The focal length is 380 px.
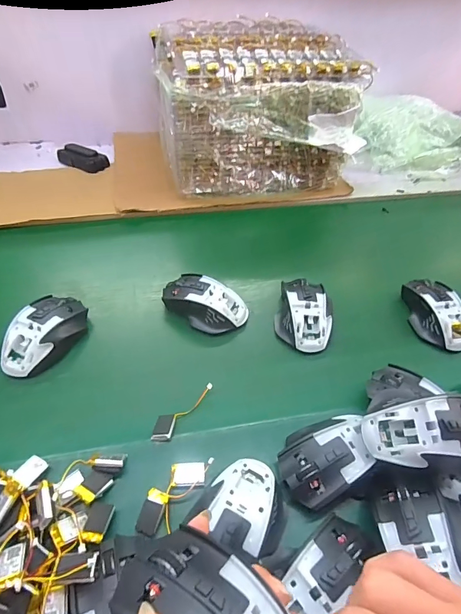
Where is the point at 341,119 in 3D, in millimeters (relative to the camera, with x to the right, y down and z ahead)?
(180, -304, 617)

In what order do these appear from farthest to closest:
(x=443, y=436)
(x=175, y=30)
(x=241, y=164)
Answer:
(x=175, y=30)
(x=241, y=164)
(x=443, y=436)

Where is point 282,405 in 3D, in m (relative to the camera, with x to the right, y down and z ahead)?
(0.060, 0.114, 0.443)

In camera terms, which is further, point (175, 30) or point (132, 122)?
point (132, 122)

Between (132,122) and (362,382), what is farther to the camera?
(132,122)

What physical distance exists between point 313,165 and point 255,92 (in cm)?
17.3

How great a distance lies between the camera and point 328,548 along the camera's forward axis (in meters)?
0.31

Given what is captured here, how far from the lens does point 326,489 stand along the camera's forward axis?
34.3 centimetres

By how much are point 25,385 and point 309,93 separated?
0.57m

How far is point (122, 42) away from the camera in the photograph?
71.5 cm

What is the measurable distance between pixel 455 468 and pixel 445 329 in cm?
19.3

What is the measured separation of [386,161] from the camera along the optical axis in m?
0.79

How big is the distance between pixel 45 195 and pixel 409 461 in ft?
2.23

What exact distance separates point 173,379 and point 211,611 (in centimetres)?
30.0

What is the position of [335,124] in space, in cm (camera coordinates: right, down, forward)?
(17.0, -29.7, 61.5)

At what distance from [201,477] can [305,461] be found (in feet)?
0.33

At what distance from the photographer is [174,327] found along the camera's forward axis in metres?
0.51

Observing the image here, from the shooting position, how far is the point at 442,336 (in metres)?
0.49

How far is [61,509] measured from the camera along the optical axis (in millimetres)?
331

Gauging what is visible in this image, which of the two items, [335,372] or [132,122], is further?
[132,122]

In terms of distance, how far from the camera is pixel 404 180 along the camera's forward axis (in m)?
0.77

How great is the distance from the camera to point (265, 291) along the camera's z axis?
550 millimetres

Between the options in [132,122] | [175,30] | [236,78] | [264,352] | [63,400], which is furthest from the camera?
[132,122]
